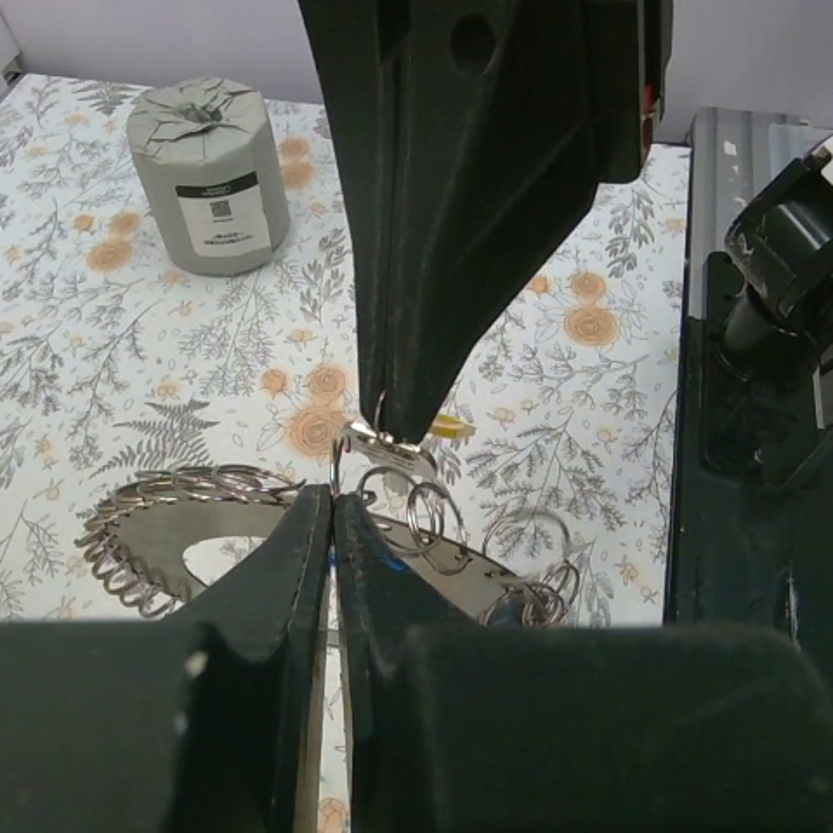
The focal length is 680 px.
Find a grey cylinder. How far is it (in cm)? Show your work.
Position in the image: (200, 134)
Edge pixels: (187, 81), (235, 273)
Size in pixels = √((235 − 187)² + (273 − 81)²) = 198 px
Actual size ≈ 14.9 cm
Distance = focal length × actual size ÷ size in pixels = 680 × 14.9 ÷ 198 = 51.2 cm
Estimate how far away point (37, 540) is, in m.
0.451
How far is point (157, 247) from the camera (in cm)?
59.4
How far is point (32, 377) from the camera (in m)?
0.526
